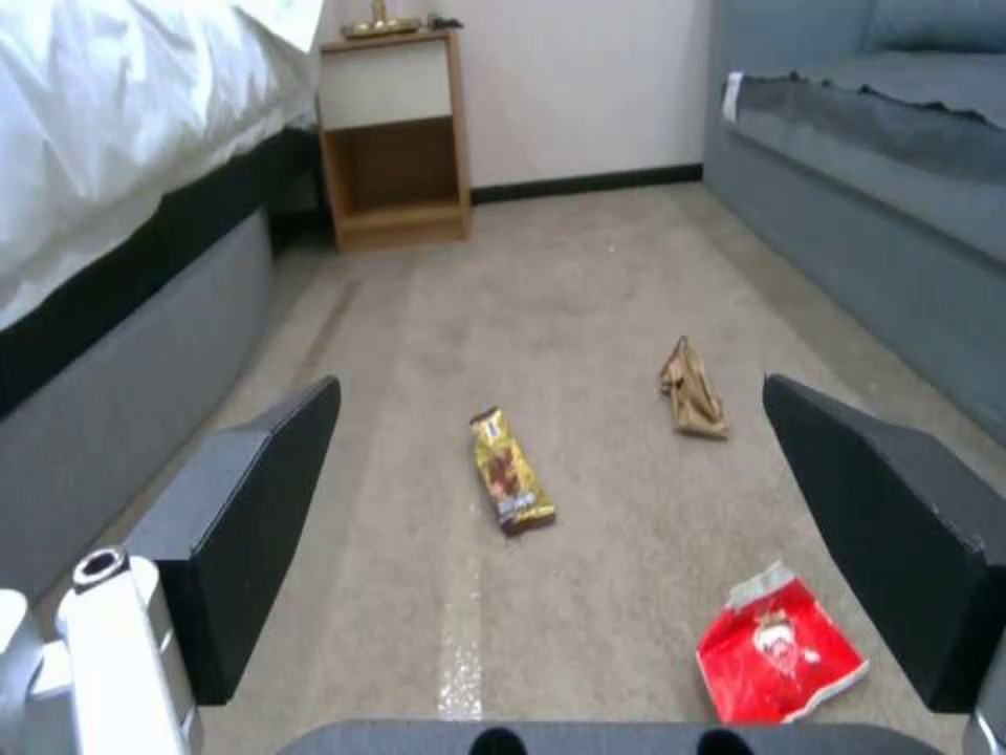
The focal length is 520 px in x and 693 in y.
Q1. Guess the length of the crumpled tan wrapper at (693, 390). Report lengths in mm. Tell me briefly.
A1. Roughly 143 mm.

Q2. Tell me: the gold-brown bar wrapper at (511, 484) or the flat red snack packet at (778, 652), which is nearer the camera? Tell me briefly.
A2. Looks like the flat red snack packet.

